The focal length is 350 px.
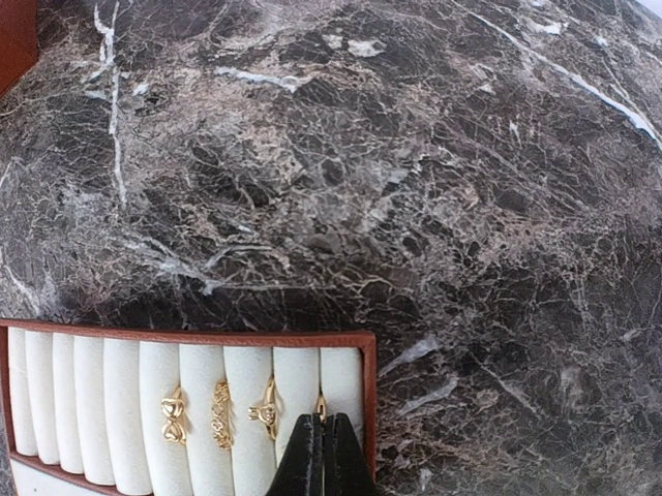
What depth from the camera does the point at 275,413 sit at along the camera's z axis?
0.095 meters

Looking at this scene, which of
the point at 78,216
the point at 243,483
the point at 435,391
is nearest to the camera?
the point at 243,483

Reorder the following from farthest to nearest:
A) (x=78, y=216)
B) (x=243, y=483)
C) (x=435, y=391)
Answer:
(x=78, y=216)
(x=435, y=391)
(x=243, y=483)

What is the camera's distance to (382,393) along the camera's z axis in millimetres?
114

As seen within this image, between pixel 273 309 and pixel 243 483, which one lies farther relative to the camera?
pixel 273 309

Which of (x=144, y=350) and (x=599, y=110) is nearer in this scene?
(x=144, y=350)

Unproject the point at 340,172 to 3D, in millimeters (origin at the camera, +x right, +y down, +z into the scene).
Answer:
(7, -29, 130)

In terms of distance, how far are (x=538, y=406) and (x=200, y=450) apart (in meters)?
0.120

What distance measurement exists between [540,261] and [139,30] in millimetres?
232

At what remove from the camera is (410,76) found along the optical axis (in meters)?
0.136

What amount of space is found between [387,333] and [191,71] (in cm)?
14.4

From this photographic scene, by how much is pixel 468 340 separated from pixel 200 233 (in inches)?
4.17

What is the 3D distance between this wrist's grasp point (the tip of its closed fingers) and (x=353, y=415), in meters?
0.010

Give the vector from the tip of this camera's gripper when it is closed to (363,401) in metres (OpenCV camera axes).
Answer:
(0.012, -0.007, 0.003)

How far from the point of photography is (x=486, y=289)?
0.384 ft

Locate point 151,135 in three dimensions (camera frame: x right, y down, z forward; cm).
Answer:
(-7.6, -5.1, 14.1)

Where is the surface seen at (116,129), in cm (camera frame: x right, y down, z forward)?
(-9.9, -5.7, 14.5)

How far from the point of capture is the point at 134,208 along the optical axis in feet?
0.443

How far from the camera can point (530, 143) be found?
12.6 cm

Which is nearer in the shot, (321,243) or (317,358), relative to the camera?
(317,358)

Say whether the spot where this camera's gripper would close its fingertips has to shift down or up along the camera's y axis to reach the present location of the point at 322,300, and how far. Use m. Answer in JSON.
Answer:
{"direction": "up", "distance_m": 0.034}

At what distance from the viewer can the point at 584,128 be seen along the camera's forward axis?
125 mm

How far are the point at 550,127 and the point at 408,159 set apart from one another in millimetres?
70

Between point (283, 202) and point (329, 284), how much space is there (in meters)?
0.035

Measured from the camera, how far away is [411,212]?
0.410 feet

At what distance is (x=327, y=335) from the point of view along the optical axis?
0.329 feet

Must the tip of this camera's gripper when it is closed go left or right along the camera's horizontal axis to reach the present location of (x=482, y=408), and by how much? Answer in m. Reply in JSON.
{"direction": "right", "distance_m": 0.057}
